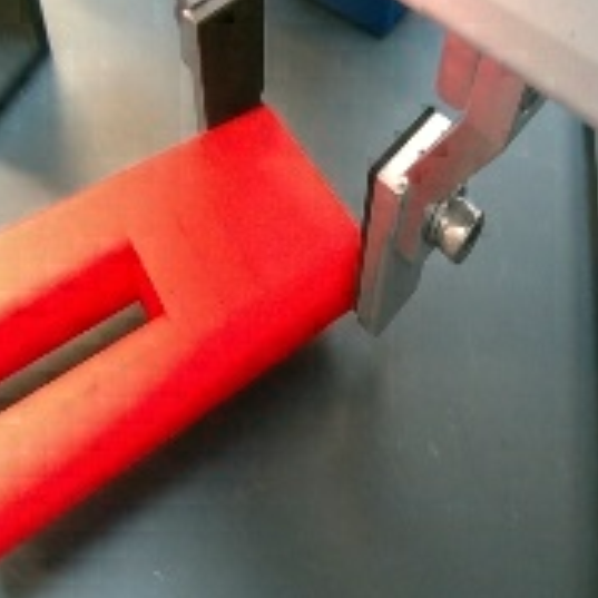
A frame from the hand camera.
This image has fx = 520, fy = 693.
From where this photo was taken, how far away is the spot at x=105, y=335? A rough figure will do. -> 14 centimetres.
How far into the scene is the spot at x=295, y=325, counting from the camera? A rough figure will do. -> 14 centimetres.
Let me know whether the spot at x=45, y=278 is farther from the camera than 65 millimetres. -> Yes.
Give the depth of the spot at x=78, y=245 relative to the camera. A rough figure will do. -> 13 centimetres.
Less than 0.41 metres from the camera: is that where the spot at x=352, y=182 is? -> Yes.
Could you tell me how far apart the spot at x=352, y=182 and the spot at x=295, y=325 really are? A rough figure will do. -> 6 centimetres.
